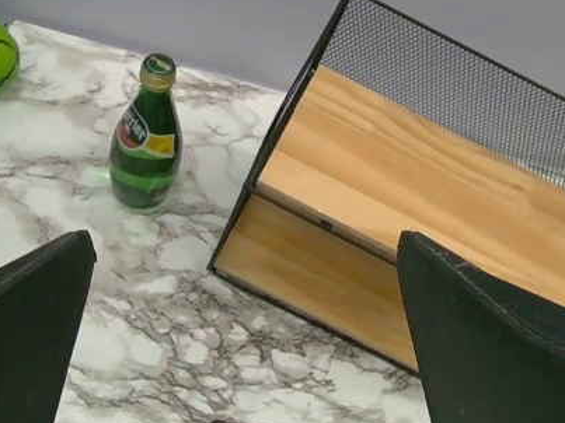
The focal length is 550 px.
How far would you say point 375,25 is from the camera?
1.493 feet

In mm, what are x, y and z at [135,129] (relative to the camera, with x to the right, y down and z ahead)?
(-126, -71, 464)

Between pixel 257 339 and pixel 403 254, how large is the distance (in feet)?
1.33

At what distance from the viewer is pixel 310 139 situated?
0.45m

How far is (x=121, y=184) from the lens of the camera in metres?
0.52

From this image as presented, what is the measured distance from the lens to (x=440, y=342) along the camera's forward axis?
0.12 m

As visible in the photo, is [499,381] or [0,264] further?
[0,264]

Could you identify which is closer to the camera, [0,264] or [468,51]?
[468,51]

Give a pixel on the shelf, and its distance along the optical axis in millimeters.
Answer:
[431,186], 466 millimeters

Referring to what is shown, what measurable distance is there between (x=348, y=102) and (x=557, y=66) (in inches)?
11.92

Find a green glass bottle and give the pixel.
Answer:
(147, 132)

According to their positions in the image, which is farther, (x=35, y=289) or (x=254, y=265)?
(x=254, y=265)

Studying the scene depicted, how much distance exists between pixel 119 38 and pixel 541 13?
0.48m

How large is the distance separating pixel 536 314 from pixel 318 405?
0.46 meters

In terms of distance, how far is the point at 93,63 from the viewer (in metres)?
0.64

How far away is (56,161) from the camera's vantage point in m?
0.56

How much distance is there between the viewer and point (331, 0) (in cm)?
58.3

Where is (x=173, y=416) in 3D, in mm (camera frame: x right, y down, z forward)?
(-94, 176, 479)

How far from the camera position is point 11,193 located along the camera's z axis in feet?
1.75
